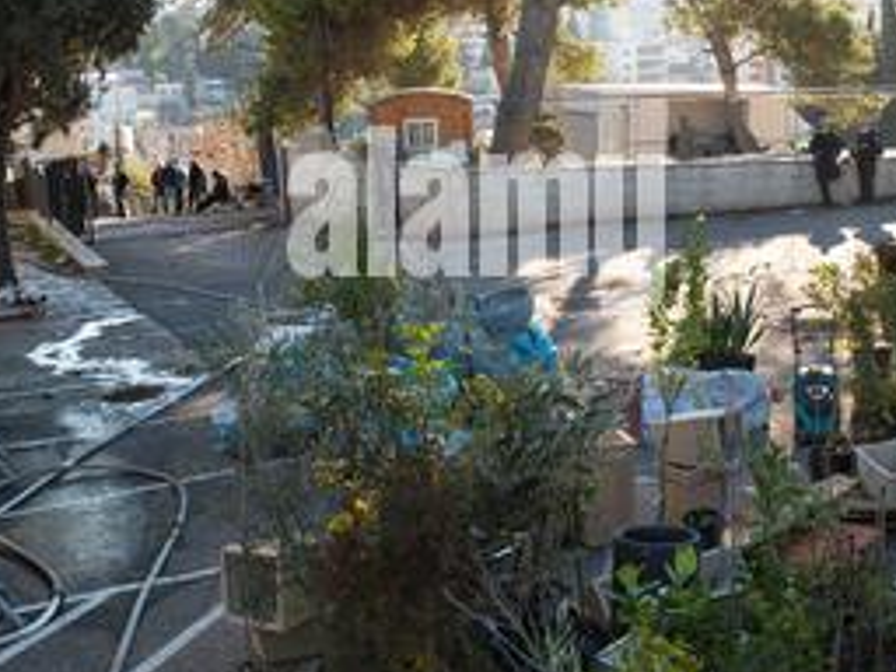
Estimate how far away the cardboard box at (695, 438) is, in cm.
669.5
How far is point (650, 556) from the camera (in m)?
5.221
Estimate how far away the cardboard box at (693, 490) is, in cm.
651.2
